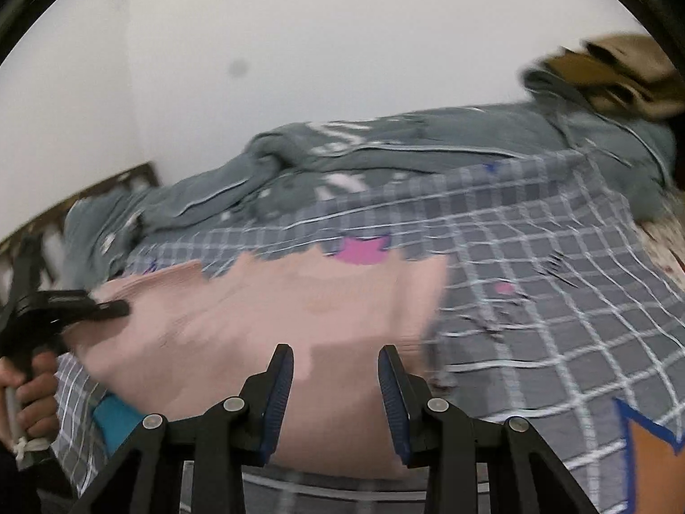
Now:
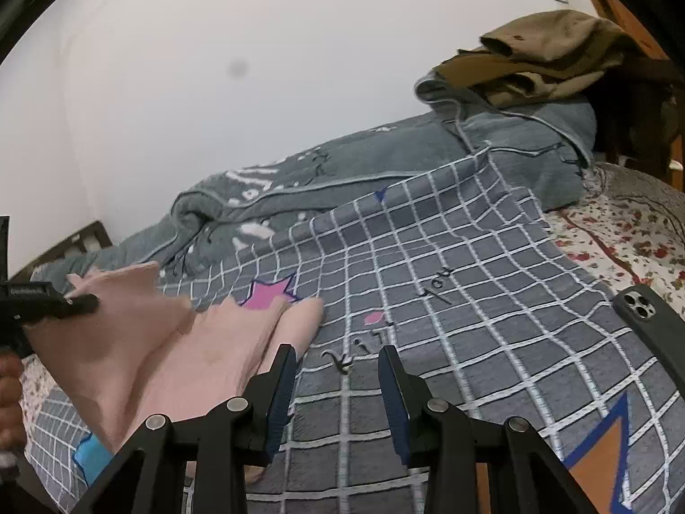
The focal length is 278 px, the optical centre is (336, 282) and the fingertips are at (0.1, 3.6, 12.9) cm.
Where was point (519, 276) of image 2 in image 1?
[625, 275]
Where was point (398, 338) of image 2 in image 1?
[540, 312]
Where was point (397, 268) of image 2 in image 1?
[512, 244]
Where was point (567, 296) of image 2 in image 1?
[666, 302]
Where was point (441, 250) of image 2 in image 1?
[553, 235]
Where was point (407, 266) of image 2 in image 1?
[521, 244]
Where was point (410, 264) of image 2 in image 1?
[526, 243]
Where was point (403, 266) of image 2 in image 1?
[517, 243]
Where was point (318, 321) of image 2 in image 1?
[446, 283]
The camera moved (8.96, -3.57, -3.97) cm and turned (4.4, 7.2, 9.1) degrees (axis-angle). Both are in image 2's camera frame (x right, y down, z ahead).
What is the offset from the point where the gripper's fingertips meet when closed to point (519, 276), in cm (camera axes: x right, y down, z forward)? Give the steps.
Match in image 1: (625, 275)
Lens distortion: too large to triangulate
Depth by eye ≈ 26.2 cm
Right of the camera ≈ 20.6 cm
Down from the camera ≈ -0.8 cm
From the fingertips = (right, down, depth) − fingertips = (20.6, -0.8, 26.2) − (0.1, 3.6, 12.9) = (20.5, -4.4, 13.3) cm
Between the fingers? no
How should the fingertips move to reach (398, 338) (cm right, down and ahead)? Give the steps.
Match in image 1: (540, 312)
Lens distortion: too large to triangulate
Depth by eye ≈ 24.0 cm
Right of the camera ≈ 5.6 cm
Down from the camera ≈ 5.0 cm
From the fingertips = (right, down, depth) − fingertips = (5.6, 5.0, 24.0) − (0.1, 3.6, 12.9) = (5.5, 1.4, 11.1) cm
Between the fingers? no
